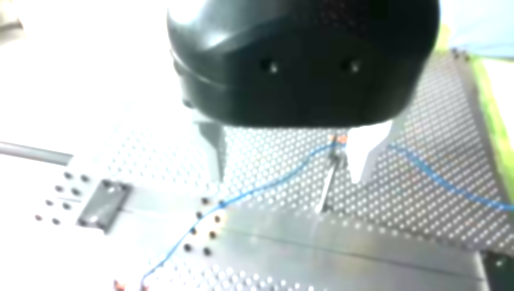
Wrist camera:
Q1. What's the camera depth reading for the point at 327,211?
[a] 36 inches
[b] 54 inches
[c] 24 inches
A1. c

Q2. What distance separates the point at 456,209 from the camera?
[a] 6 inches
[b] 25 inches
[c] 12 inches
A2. b

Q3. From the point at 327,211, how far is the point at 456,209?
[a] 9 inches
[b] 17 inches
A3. a

